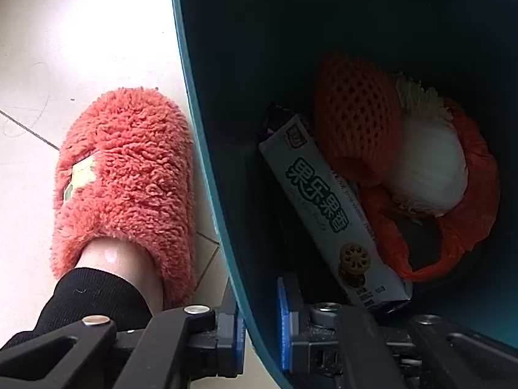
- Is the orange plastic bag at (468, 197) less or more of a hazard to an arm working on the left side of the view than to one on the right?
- less
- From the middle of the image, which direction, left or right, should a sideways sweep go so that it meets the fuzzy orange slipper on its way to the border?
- left
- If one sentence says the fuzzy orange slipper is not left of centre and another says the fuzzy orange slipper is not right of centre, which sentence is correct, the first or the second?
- the second
